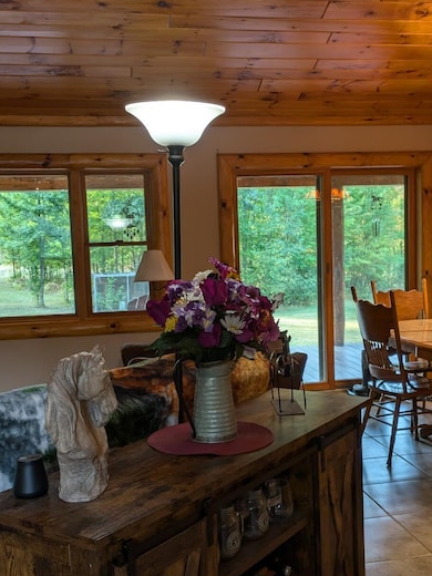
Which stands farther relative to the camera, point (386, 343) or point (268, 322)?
point (386, 343)

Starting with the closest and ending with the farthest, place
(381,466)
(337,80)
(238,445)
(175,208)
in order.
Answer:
(238,445)
(175,208)
(381,466)
(337,80)

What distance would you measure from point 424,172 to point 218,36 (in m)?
2.36

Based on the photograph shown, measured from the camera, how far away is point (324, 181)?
5.65 meters

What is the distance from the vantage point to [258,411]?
6.81 ft

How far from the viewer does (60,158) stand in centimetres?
527

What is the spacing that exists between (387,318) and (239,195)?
85.1 inches

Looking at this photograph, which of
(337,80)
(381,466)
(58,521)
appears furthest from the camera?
(337,80)

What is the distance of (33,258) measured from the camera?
5.37 m

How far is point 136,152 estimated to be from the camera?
535cm

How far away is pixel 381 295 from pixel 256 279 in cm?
122

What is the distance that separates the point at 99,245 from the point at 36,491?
4144 millimetres

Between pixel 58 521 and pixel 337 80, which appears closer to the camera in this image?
pixel 58 521

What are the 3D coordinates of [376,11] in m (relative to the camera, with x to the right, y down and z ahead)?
(1.05, -1.80, 4.29)

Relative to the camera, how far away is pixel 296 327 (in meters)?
5.82

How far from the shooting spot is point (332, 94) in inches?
207

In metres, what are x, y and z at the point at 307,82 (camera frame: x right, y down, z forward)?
(0.71, -1.58, 5.06)

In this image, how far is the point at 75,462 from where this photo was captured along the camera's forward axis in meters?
1.37

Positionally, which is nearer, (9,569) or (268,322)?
(9,569)

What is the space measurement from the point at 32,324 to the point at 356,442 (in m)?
3.72

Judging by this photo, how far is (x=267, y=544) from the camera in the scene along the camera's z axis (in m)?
1.73

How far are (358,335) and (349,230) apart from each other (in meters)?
0.94

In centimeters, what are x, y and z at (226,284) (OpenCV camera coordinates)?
(3, -1, 168)
